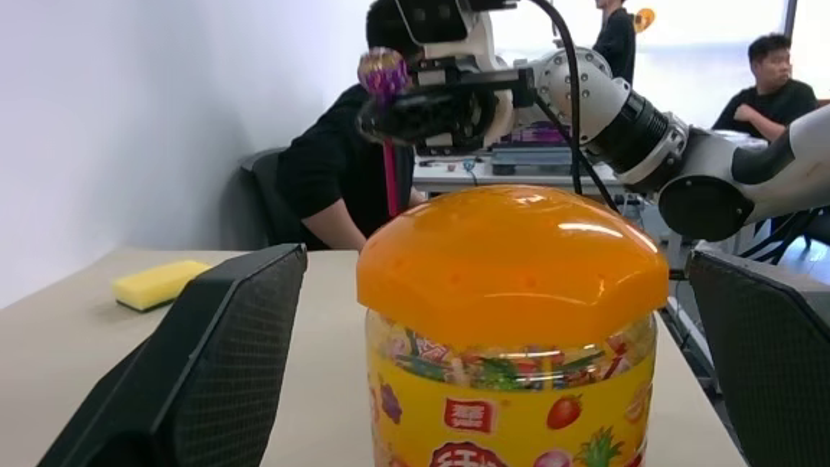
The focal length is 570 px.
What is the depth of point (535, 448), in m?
0.219
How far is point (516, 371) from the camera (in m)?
0.211
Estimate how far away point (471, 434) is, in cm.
22.0
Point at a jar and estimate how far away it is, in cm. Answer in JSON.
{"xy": [509, 414], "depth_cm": 21.5}
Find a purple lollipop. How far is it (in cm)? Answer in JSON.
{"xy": [384, 69], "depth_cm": 30.9}
